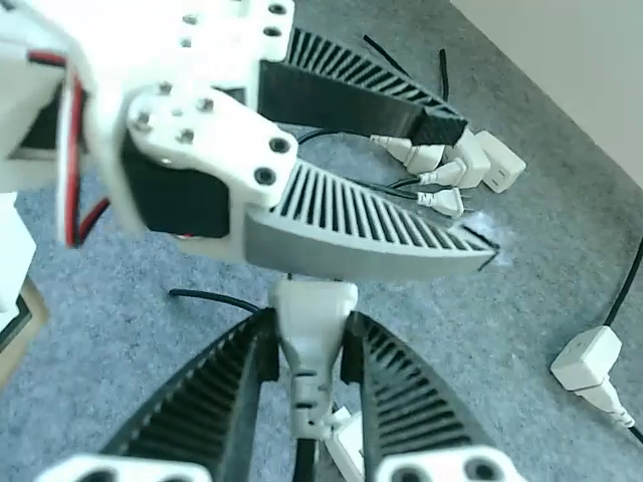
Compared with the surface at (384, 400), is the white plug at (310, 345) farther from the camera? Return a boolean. true
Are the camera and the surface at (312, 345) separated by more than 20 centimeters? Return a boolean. false
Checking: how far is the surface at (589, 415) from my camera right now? approx. 30.8 centimeters
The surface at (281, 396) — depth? approx. 25.7 centimeters
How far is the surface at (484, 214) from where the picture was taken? approx. 37.8 centimeters
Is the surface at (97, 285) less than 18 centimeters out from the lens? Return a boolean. false
